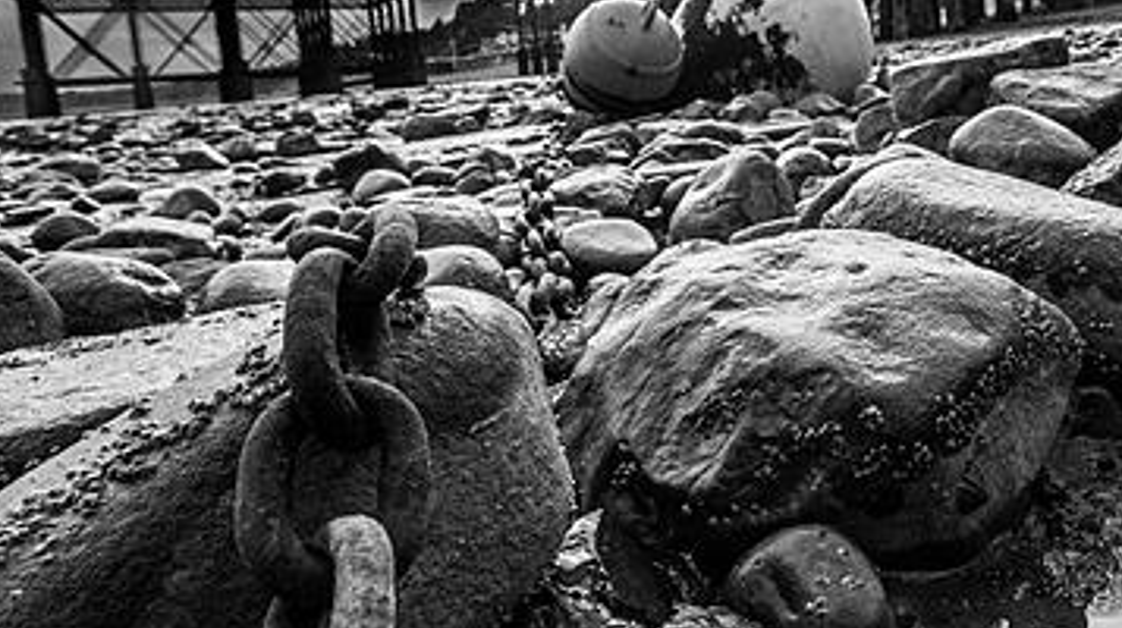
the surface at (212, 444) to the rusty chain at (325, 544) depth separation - 0.137 meters.
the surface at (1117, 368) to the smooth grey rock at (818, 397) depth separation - 0.233 meters.
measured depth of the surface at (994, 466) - 0.947 meters.
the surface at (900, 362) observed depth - 0.941 meters.
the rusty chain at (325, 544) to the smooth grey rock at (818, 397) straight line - 0.435 meters.
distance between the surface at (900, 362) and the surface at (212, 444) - 0.528 meters.
